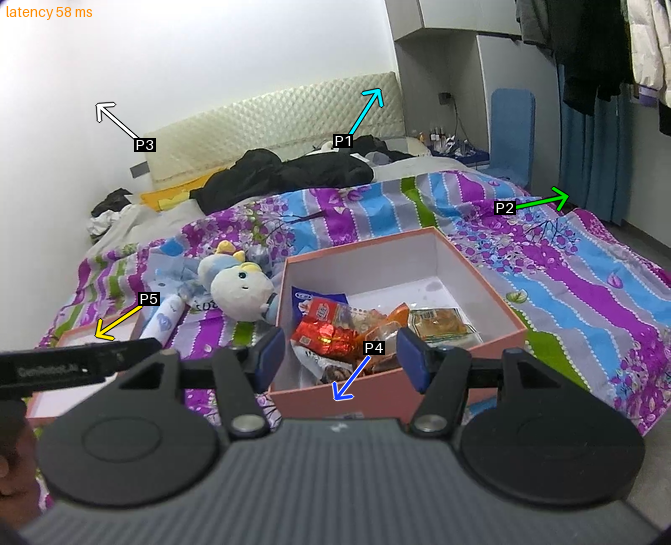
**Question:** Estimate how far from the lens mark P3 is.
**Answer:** Approximately 1.63 meters.

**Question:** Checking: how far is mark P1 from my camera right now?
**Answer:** I'd estimate 1.92 meters.

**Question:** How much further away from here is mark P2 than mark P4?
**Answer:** Depth difference is 1.66 meters.

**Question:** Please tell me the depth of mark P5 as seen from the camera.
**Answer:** 0.66 meters from the camera.

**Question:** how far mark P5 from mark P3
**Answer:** Roughly 2.08 meters.

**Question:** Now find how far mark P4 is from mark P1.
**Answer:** About 2.09 meters apart.

